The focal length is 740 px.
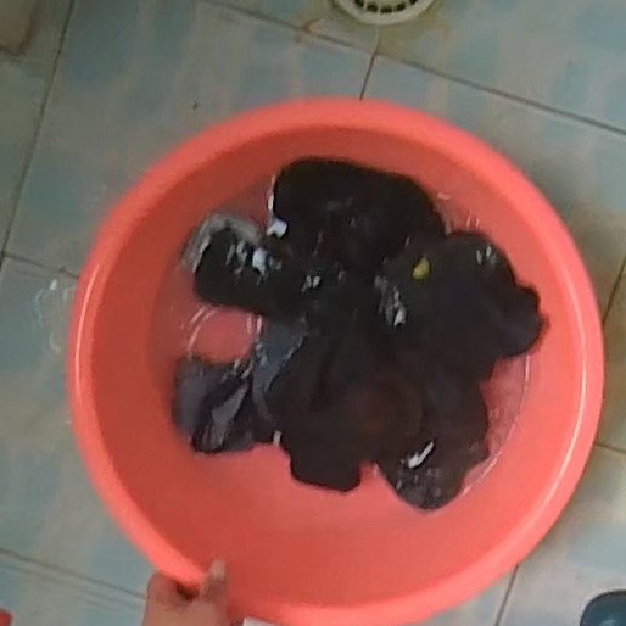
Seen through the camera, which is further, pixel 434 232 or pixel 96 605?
pixel 96 605

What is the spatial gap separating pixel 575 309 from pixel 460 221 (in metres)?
0.115

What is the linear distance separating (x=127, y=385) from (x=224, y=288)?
4.17 inches

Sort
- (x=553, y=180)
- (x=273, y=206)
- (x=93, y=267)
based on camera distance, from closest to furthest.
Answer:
(x=93, y=267) < (x=273, y=206) < (x=553, y=180)

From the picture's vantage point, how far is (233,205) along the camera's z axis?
55.1cm

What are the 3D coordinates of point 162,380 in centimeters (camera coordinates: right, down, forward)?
(-11.8, 5.3, 57.7)

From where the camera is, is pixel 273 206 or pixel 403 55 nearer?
pixel 273 206

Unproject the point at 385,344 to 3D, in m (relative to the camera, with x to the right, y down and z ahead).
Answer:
(0.055, 0.024, 0.552)

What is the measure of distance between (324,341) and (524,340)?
0.147m

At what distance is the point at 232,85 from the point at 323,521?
367 millimetres

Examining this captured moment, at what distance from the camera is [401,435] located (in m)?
0.537

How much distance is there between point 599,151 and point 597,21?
0.100 m

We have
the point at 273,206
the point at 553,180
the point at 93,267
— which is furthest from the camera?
the point at 553,180

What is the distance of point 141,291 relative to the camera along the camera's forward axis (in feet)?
1.794

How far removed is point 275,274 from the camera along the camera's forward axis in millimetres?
574

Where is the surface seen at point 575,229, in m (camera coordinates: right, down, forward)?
(0.217, -0.069, 0.609)

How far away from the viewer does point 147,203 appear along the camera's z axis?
507 mm

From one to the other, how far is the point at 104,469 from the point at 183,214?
7.36 inches

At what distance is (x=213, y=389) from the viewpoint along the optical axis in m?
0.582

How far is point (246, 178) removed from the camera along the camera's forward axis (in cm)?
53.8

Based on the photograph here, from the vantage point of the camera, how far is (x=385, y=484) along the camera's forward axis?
22.98 inches

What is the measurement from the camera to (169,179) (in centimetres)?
50.9

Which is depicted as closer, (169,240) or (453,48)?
(169,240)
